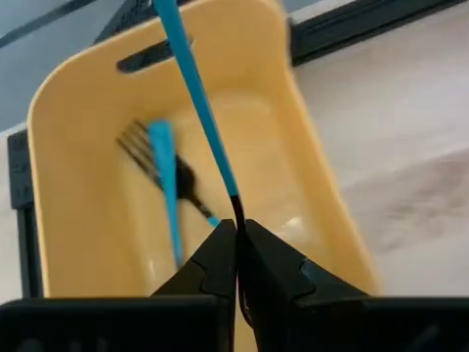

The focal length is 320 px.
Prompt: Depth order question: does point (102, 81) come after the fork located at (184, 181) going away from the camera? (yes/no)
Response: No

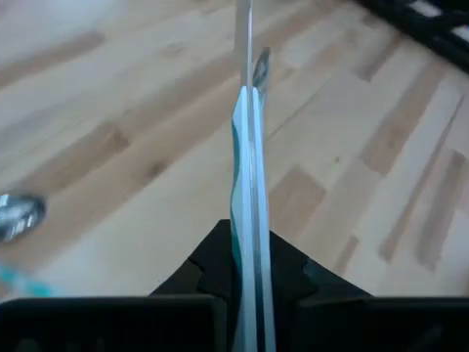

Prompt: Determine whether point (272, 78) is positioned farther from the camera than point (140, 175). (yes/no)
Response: Yes

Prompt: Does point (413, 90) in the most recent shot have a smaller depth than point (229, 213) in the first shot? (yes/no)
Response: No

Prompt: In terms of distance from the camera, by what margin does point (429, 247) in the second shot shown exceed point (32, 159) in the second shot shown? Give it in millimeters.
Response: Around 91 mm

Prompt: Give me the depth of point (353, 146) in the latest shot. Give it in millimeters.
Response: Around 411 mm

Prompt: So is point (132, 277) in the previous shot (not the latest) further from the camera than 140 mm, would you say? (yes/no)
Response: Yes

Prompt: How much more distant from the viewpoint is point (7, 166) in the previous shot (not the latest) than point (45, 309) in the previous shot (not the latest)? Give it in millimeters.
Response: Around 217 mm

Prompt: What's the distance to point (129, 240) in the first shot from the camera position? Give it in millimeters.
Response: Around 203 mm

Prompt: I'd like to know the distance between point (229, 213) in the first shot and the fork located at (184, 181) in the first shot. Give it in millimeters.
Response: Around 37 mm

